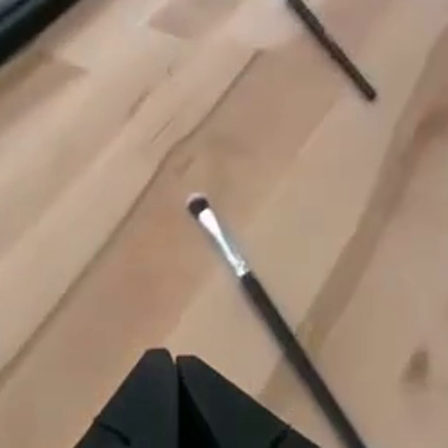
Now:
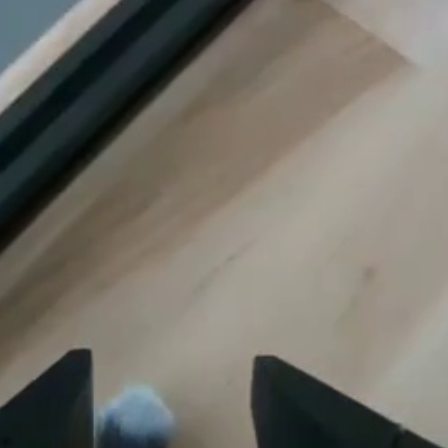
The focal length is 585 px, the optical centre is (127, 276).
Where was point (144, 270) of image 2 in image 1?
out of view
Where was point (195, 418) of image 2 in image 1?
out of view
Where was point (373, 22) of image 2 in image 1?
[72, 58]
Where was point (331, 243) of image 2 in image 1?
[47, 139]
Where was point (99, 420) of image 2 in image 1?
out of view
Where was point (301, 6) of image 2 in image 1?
[38, 55]
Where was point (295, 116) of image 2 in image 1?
[33, 95]
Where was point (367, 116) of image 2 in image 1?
[67, 92]
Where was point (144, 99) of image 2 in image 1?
out of view
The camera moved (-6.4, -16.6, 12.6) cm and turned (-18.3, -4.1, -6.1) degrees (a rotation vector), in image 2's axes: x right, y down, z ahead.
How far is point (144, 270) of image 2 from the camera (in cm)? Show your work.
Match in image 1: out of view, so can't triangulate
Depth by eye ~ 15.7 cm
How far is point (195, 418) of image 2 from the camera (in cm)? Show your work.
Match in image 1: out of view, so can't triangulate
Depth by eye ~ 14.6 cm
